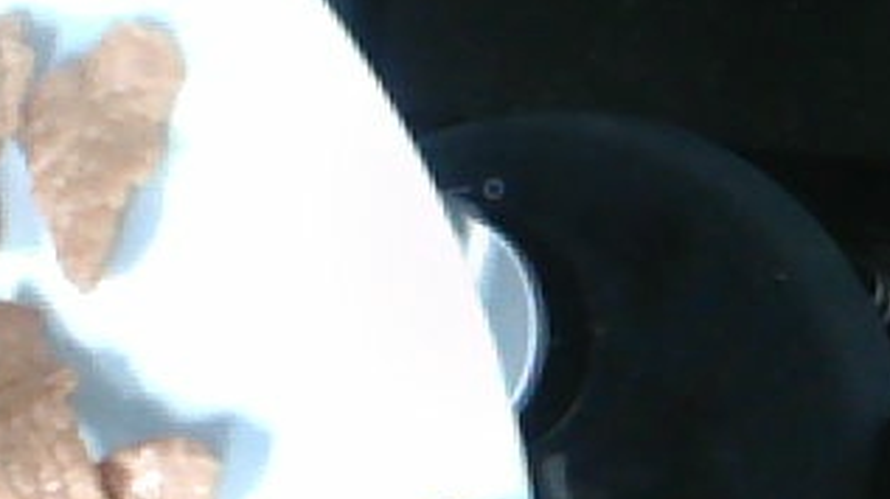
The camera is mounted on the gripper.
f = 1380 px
Give me the depth of the meat at pixel (96,121). (in cm)
Answer:
12.7
For this image, determine the depth of the plate at pixel (284,315). (in cm)
Answer:
12.4
How long do you think the meat at pixel (96,121) is? (in cm)
Answer:
2.4
